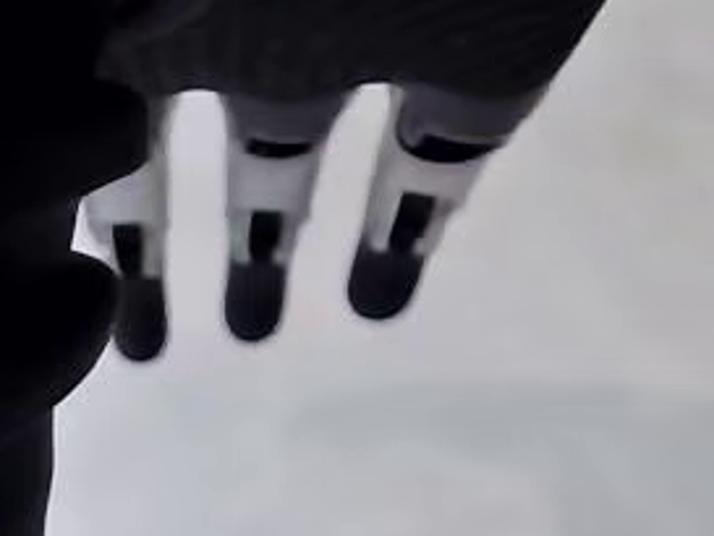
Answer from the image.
1. Depth of the spot at (234, 477) from the viewer in cm?
25.4
2. Depth of the spot at (24, 500) from the viewer in cm?
6.1
3. Depth of the spot at (534, 513) from the viewer in cm?
29.6
4. Depth of the spot at (87, 330) from the viewer in cm?
6.1
5. Depth of the spot at (79, 375) from the viewer in cm?
6.2
